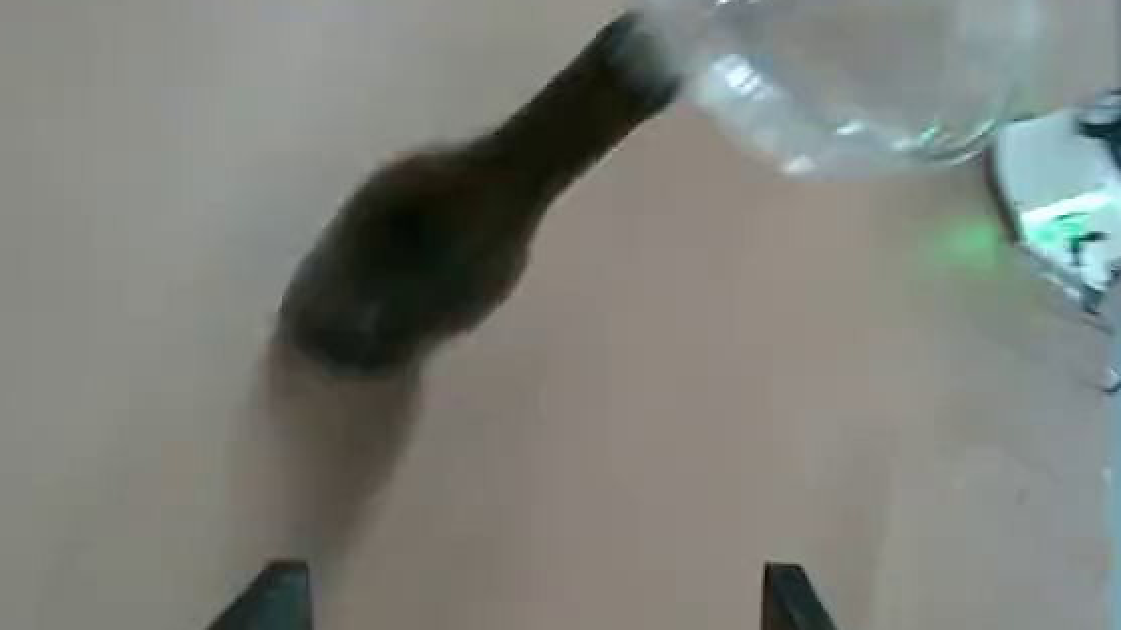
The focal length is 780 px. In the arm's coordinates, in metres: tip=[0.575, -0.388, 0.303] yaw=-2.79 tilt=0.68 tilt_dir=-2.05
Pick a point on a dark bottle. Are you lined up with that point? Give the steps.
Dark bottle: at (425, 250)
Where the gripper would land if it went straight down: (277, 574)
Gap right in the picture ≈ 0.015 m
Gap up in the picture ≈ 0.125 m
Picture right, in the arm's axes = (cos(yaw), sin(yaw)) = (cos(-2.79), sin(-2.79)) = (-0.939, -0.344)
Picture up, in the arm's axes = (-sin(yaw), cos(yaw)) = (0.344, -0.939)
Move = gap right × picture right + gap up × picture up = 0.015 × (-0.939, -0.344) + 0.125 × (0.344, -0.939) = (0.029, -0.123) m
Target = tip + move = (0.575, -0.388) + (0.029, -0.123) = (0.604, -0.511) m
Distance to move = √(0.029² + (-0.123)²) = 0.126 m
Lined up (within 0.02 m)? 0.126 ≥ 0.02, so no
